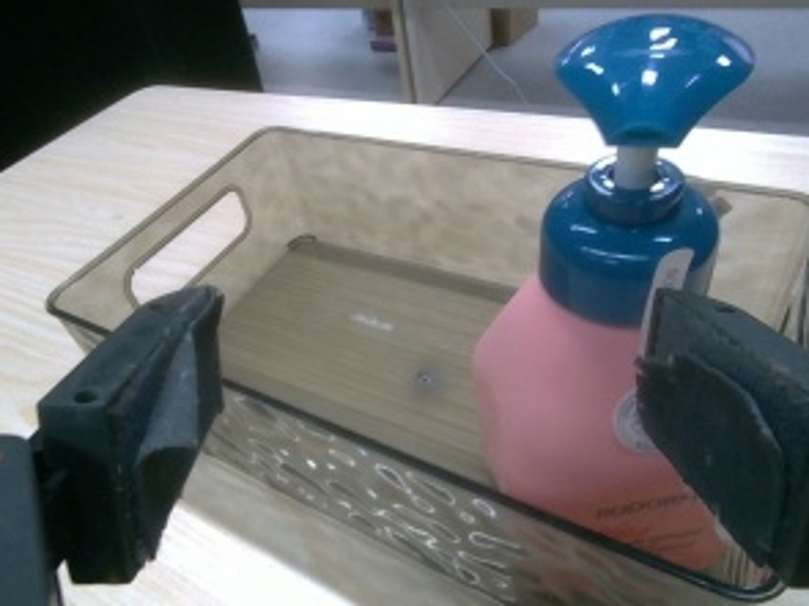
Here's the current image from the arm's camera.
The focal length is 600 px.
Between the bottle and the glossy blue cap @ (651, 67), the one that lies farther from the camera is the bottle.
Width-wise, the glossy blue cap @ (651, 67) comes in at 2.6 centimeters.
